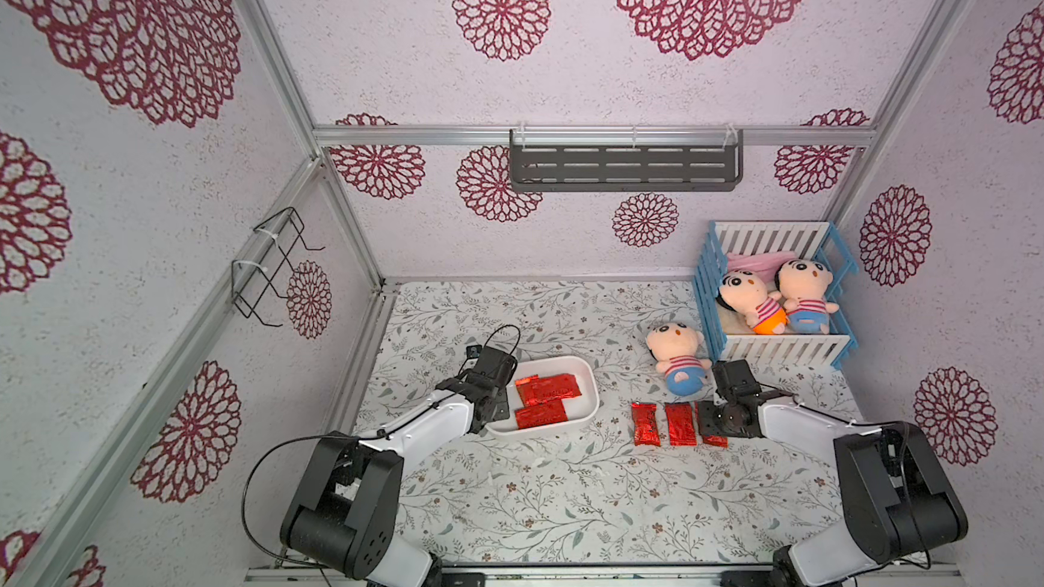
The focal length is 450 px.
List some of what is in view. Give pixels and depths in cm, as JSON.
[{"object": "plush doll blue shorts crib", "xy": [803, 284], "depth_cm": 102.0}, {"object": "blue white toy crib", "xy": [813, 239], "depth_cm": 110.4}, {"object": "pink blanket", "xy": [765, 266], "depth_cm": 111.7}, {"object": "plush doll orange shorts", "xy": [746, 293], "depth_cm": 103.0}]
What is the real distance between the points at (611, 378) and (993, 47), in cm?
87.4
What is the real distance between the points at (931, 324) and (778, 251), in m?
0.371
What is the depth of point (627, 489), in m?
0.874
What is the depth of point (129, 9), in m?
0.571
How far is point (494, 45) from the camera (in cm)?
83.5
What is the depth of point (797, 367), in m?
1.056
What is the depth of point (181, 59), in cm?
64.7
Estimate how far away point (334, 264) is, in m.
1.077
